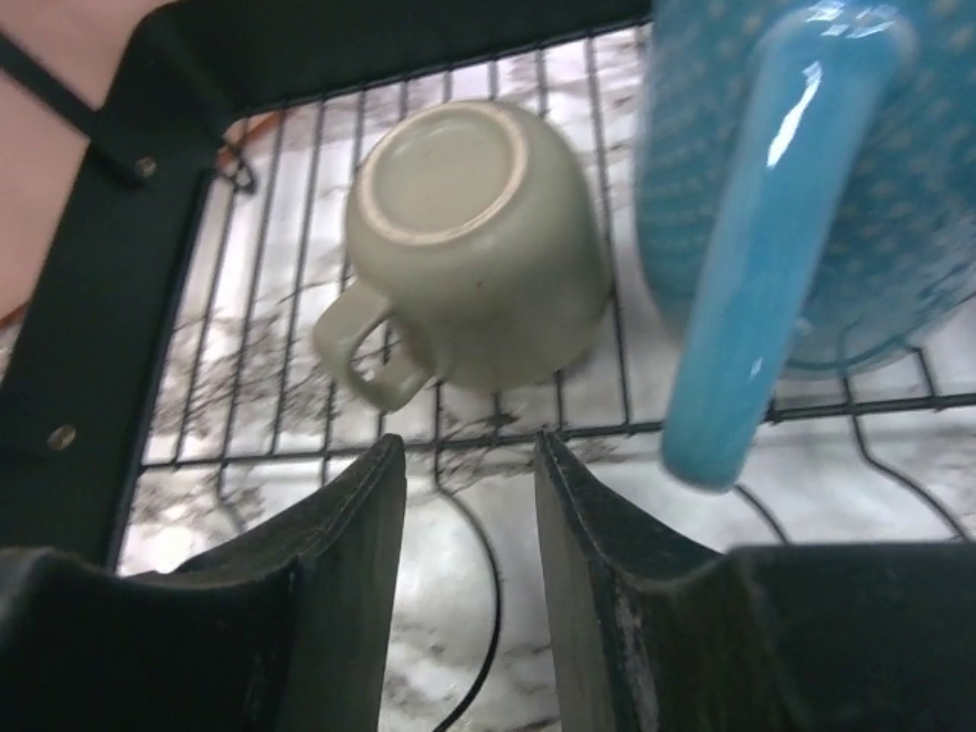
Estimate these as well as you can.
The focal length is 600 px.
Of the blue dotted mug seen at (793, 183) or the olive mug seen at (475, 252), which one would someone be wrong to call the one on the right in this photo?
the olive mug
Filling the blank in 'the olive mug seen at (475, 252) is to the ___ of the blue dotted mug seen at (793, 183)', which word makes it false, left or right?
right
